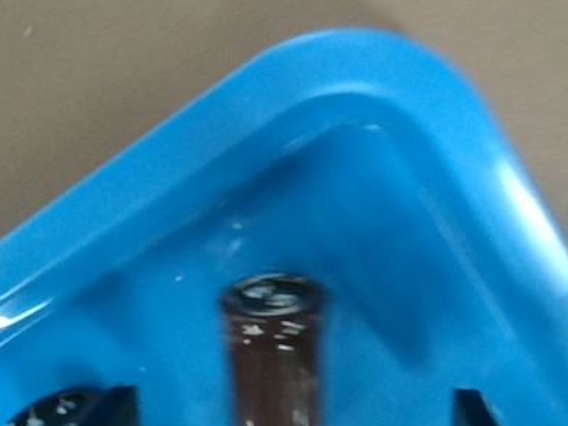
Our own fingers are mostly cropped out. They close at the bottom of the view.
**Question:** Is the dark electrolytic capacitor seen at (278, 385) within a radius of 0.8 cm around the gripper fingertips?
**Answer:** No

